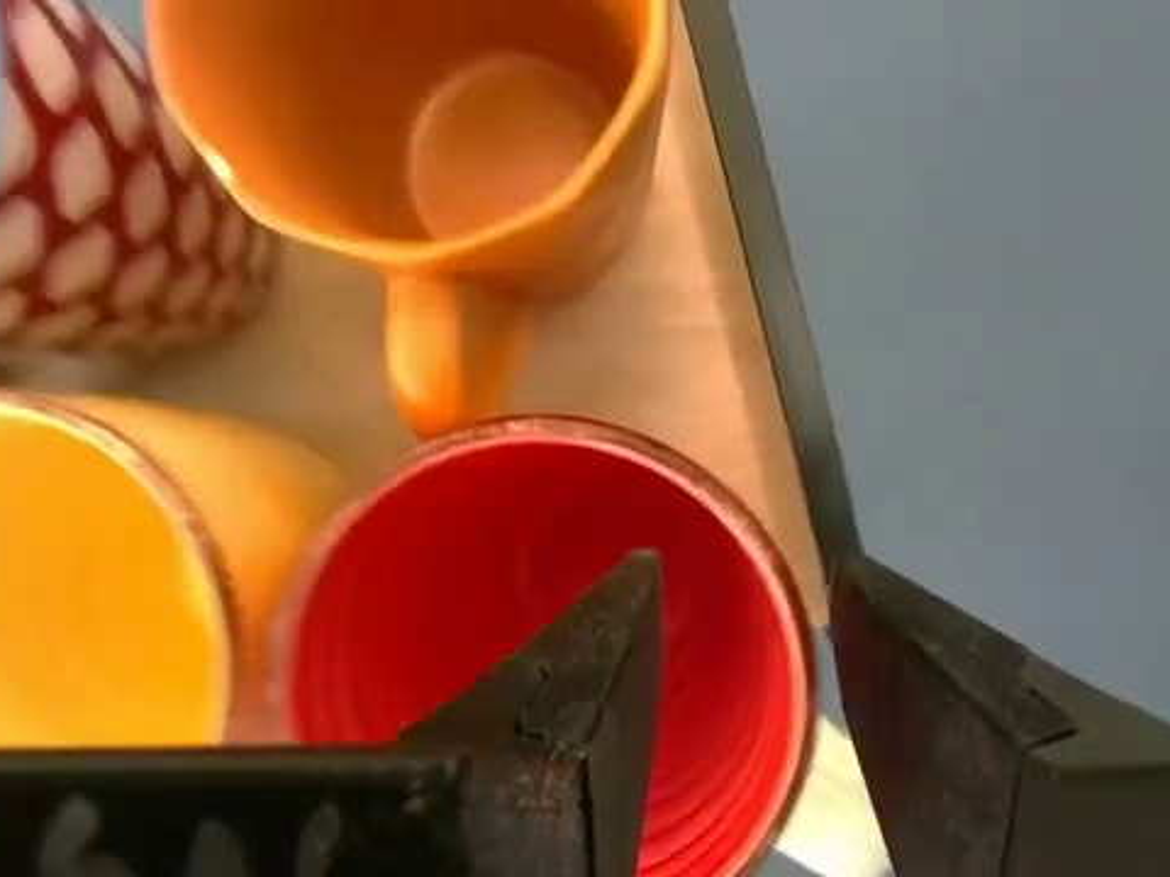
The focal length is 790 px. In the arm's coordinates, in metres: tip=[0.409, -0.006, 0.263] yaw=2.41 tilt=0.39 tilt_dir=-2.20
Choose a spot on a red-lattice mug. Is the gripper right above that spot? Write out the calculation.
Red-lattice mug: pixel (76, 247)
Spot straight below the gripper: (723, 507)
Gap right in the picture ≈ -0.122 m
Gap up in the picture ≈ 0.056 m
Picture right, in the arm's axes = (cos(yaw), sin(yaw)) = (cos(2.41), sin(2.41)) = (-0.744, 0.668)
Picture up, in the arm's axes = (-sin(yaw), cos(yaw)) = (-0.668, -0.744)
Move = gap right × picture right + gap up × picture up = -0.122 × (-0.744, 0.668) + 0.056 × (-0.668, -0.744) = (0.053, -0.123) m
Target = tip + move = (0.409, -0.006) + (0.053, -0.123) = (0.462, -0.129) m
Length of the move = √(0.053² + (-0.123)²) = 0.134 m
Lined up (within 0.02 m)? 0.134 ≥ 0.02, so no
